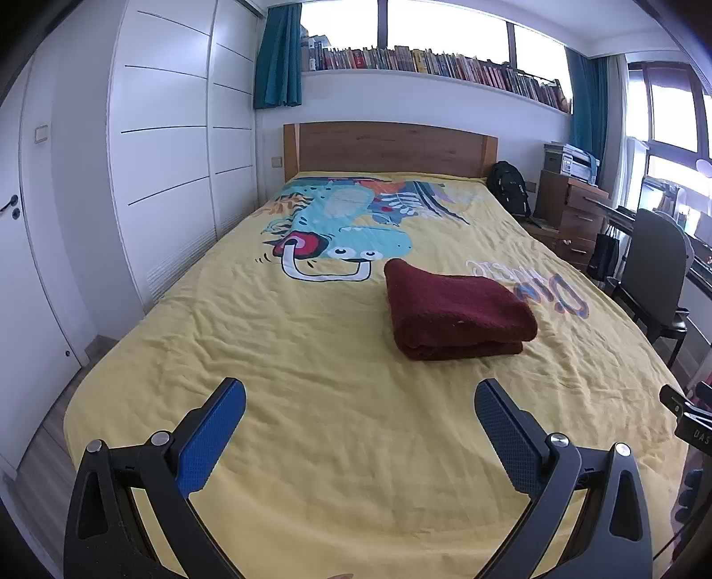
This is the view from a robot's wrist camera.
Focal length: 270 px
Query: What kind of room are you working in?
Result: A bedroom
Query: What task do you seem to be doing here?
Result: I seem to be folding or handling a piece of cloth on a bed.
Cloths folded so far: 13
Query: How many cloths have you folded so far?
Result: I have folded 13 cloths so far.
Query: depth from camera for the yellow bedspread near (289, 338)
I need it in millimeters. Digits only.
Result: 477
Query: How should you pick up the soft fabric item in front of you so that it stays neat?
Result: Grip it gently through all its layers and lift it slowly while keeping it level so it doesn't unfold.
